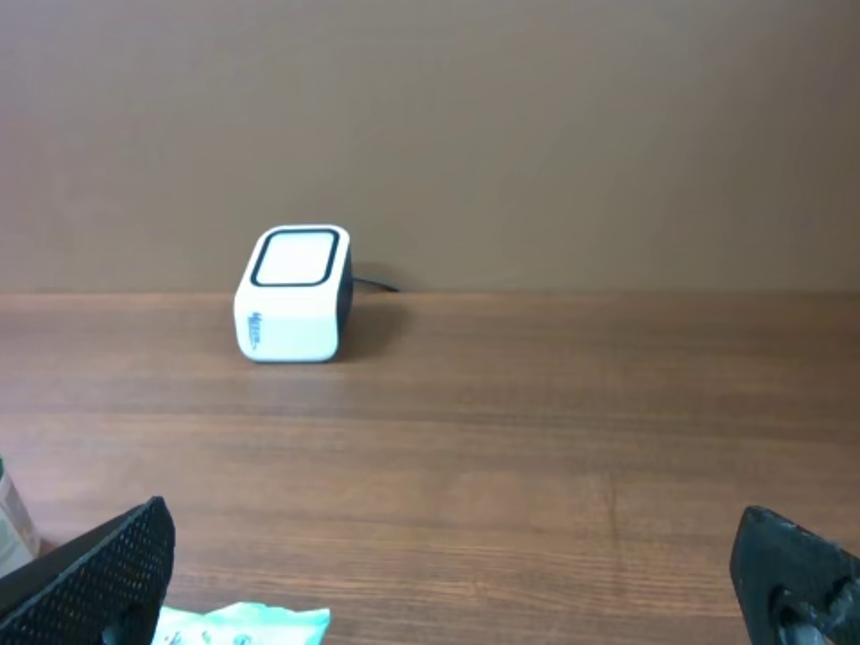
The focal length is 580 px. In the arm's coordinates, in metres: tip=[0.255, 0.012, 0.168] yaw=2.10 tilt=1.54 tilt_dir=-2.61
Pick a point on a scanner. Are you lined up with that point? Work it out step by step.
Scanner: at (294, 291)
Spot straight below the gripper: below the image
Offset right in the image ≈ -0.142 m
Offset up in the image ≈ 0.391 m
Image right, in the arm's axes = (cos(yaw), sin(yaw)) = (cos(2.10), sin(2.10)) = (-0.505, 0.863)
Image up, in the arm's axes = (-sin(yaw), cos(yaw)) = (-0.863, -0.505)
Move = offset right × image right + offset up × image up = -0.142 × (-0.505, 0.863) + 0.391 × (-0.863, -0.505) = (-0.266, -0.320) m
New position = tip + move = (0.255, 0.012) + (-0.266, -0.320) = (-0.011, -0.308) m
Length of the move = √((-0.266)² + (-0.320)²) = 0.416 m
Lined up (within 0.02 m)? 0.416 ≥ 0.02, so no
